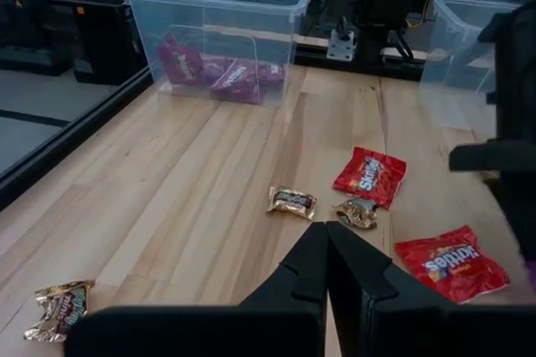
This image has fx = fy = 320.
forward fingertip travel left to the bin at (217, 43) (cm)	39.7
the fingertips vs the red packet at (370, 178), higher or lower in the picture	lower
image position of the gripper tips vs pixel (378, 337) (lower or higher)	higher
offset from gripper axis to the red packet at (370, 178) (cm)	8.1 to the right, then 7.0 down
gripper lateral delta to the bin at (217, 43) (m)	0.117 to the left
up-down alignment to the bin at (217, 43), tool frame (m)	0.085 up
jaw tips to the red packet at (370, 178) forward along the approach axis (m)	0.257
